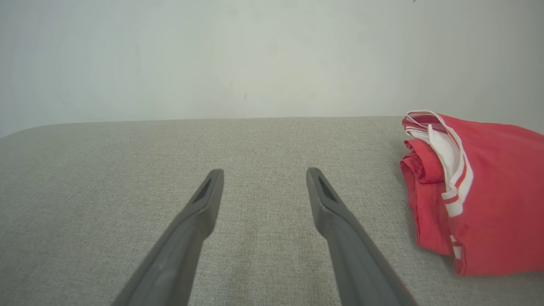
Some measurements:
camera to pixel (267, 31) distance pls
About 48.4 cm
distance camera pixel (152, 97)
About 59.0 cm
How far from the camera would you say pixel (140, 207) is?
About 21.6 cm
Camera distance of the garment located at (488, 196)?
About 16.5 cm
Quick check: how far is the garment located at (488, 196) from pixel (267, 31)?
About 50.6 cm
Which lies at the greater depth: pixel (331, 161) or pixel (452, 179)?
Pixel (331, 161)
